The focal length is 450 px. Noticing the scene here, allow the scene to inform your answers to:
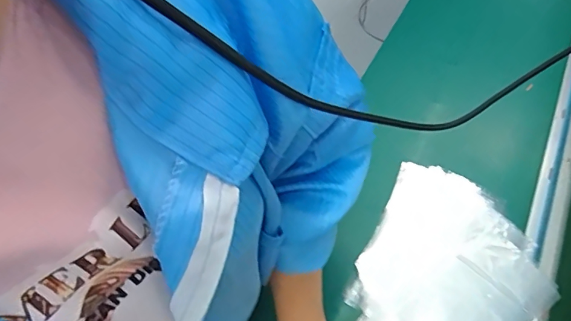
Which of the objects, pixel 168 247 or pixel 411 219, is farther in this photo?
pixel 411 219

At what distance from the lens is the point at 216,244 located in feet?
0.691

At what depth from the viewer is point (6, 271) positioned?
18.8cm

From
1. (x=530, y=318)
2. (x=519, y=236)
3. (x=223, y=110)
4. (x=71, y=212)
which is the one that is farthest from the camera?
(x=519, y=236)

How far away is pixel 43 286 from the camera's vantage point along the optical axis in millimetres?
200

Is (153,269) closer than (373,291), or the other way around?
(153,269)

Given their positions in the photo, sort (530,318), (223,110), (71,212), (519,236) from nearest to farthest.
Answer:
(71,212), (223,110), (530,318), (519,236)

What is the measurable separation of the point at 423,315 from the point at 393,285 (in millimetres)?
49

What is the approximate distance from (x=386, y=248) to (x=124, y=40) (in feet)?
1.429

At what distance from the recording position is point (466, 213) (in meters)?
0.551

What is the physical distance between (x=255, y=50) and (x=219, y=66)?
2.8 cm

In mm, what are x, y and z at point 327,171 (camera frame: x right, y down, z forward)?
(39, 10, 391)

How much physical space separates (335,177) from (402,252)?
0.205 meters

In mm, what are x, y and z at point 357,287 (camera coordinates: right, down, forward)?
(87, 151, 521)

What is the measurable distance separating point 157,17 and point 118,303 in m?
0.129

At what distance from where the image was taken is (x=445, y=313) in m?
0.490

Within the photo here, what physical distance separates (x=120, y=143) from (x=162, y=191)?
0.087ft

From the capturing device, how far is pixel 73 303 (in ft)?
0.685

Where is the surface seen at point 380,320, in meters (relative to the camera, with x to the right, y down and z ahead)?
(0.109, 0.181, 0.494)

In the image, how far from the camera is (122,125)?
202mm

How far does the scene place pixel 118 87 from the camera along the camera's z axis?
194 millimetres

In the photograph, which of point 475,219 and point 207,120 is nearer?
point 207,120

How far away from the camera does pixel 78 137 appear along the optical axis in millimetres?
196
